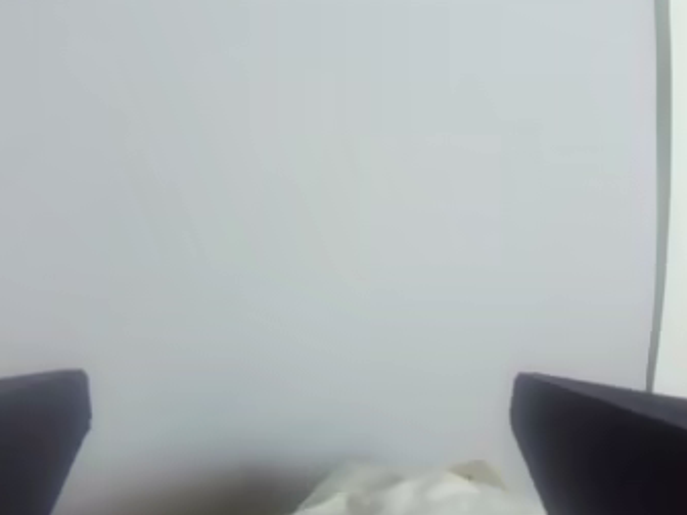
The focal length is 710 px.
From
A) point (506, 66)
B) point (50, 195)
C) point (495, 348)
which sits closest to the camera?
point (50, 195)

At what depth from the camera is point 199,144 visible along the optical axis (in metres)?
0.545

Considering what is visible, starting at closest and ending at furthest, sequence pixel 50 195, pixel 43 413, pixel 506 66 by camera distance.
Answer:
pixel 43 413 < pixel 50 195 < pixel 506 66

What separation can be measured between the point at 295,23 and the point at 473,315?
0.325 metres

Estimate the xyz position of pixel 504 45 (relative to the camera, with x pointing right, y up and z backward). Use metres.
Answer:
(0.146, 0.188, -0.600)

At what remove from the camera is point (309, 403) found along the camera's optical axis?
649 mm

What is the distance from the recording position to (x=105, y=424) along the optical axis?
59.3 cm

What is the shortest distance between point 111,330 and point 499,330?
373 millimetres

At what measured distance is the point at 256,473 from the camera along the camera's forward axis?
657 millimetres

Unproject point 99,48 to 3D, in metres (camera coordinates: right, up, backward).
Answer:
(-0.185, 0.158, -0.495)

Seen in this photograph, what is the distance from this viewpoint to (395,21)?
56.3 cm

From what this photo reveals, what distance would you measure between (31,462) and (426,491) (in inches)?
16.49

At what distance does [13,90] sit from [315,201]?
26.4cm

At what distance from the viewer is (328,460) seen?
26.68 inches

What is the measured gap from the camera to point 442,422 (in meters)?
0.706

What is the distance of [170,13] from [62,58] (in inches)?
3.57

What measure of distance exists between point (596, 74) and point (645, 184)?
0.456ft

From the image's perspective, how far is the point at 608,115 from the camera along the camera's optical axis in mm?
659

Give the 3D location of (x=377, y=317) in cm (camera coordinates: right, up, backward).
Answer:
(3.1, -5.5, -64.2)

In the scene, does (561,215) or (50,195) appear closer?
(50,195)

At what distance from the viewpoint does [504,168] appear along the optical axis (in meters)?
0.638

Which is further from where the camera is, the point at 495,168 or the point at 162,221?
the point at 495,168

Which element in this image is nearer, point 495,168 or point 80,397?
point 80,397
